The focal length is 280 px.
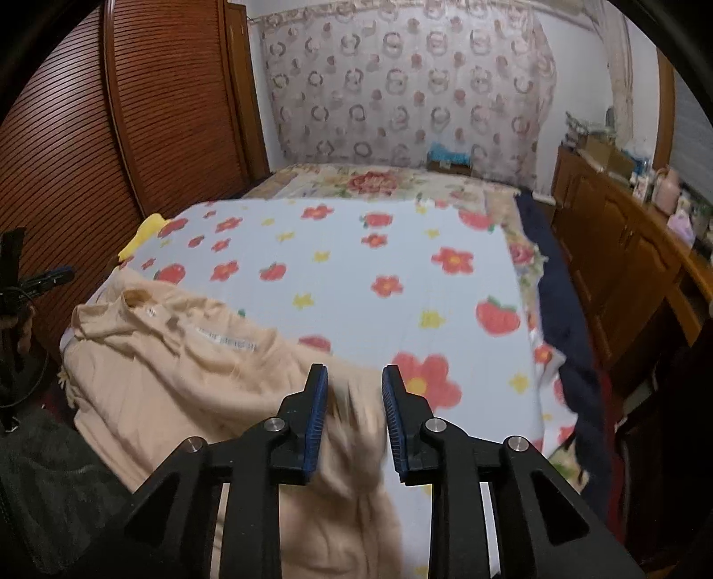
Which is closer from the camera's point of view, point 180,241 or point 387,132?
point 180,241

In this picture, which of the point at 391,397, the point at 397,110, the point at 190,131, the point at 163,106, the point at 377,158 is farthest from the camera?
the point at 377,158

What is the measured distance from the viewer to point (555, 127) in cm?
125.1

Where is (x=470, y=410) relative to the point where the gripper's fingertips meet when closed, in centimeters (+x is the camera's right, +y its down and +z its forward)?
(7.2, 3.1, 2.6)

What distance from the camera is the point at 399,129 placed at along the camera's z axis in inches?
67.36

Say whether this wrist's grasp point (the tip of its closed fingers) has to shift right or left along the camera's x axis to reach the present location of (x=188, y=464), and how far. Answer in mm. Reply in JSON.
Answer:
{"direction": "left", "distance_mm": 45}

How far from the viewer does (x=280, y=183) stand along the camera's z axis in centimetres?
119.5

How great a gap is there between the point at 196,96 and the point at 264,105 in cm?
117.4

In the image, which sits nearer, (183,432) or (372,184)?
(183,432)

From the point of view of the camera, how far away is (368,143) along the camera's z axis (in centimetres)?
184.6

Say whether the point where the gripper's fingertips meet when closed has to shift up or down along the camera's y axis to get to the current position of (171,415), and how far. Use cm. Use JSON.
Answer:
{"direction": "down", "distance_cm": 4.0}

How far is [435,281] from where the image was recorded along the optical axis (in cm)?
24.1

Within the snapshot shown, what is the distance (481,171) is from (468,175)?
0.796 feet

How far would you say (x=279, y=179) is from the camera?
4.075ft

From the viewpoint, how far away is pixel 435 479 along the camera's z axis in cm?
6.2

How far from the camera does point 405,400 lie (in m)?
0.089

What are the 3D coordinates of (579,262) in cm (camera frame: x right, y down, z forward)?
(131.8, -24.8, 121.5)

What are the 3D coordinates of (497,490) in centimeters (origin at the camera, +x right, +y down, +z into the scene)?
(4.0, 5.3, 5.8)

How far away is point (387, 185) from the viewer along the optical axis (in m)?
1.142

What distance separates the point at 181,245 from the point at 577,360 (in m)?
0.705

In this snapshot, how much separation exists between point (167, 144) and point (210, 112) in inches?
12.03

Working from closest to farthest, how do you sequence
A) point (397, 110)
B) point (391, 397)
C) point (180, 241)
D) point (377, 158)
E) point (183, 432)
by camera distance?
point (391, 397) < point (183, 432) < point (180, 241) < point (397, 110) < point (377, 158)

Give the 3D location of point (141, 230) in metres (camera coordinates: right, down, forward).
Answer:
(-0.606, -0.209, 0.587)

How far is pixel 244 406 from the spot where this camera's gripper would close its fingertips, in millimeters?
63

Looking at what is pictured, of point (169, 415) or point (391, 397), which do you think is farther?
point (169, 415)

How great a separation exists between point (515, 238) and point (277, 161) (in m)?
2.093

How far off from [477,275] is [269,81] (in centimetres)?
240.3
